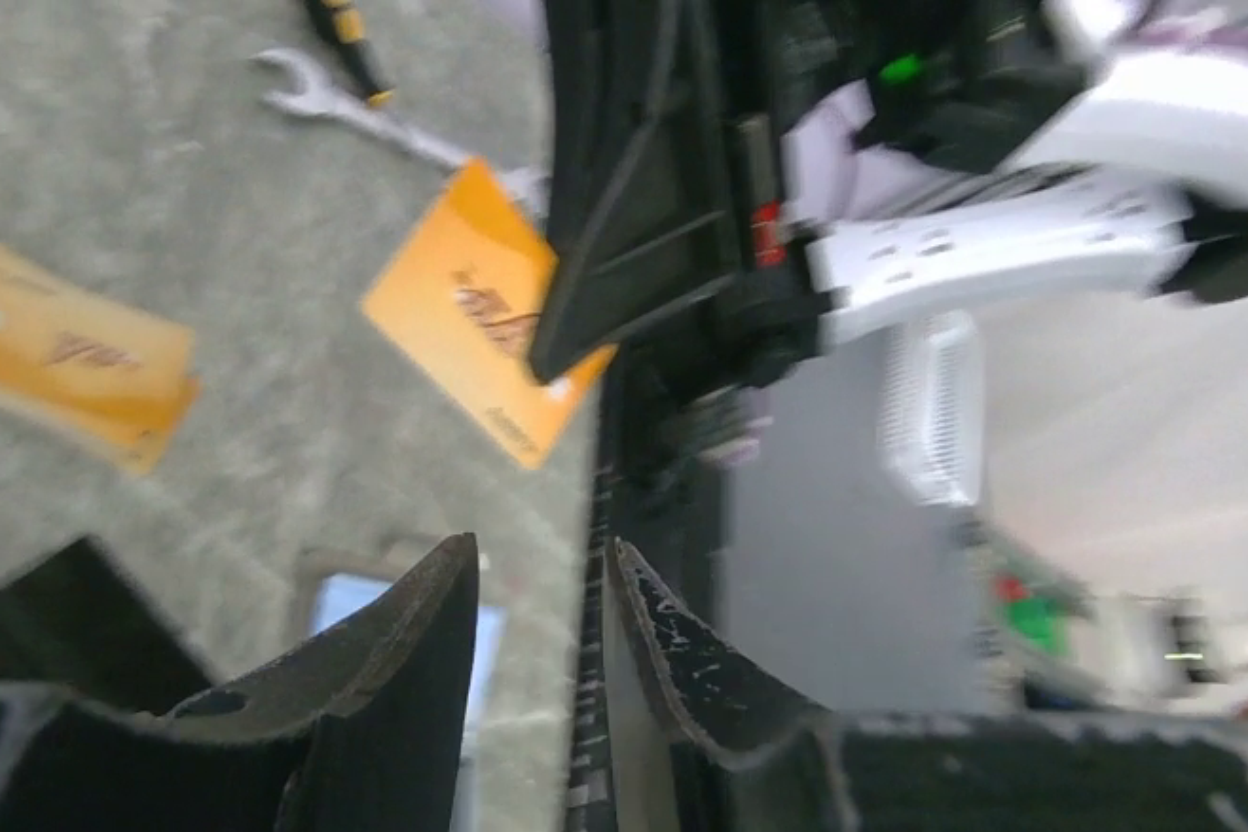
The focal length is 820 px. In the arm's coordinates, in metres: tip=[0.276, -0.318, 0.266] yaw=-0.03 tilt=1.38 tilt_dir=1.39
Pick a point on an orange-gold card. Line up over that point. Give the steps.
Orange-gold card: pixel (454, 298)
Spot straight below the gripper: (182, 714)
Gap right in the image ≈ 0.003 m
Gap up in the image ≈ 0.087 m
Image right, in the arm's axes = (cos(yaw), sin(yaw)) = (cos(-0.03), sin(-0.03)) = (1.000, -0.030)
Image up, in the arm's axes = (-sin(yaw), cos(yaw)) = (0.030, 1.000)
Move = gap right × image right + gap up × image up = 0.003 × (1.000, -0.030) + 0.087 × (0.030, 1.000) = (0.006, 0.087) m
New position = tip + move = (0.276, -0.318) + (0.006, 0.087) = (0.282, -0.231) m
Distance to move = √(0.006² + 0.087²) = 0.087 m
Lined up before the move (within 0.02 m)? 0.087 ≥ 0.02, so no
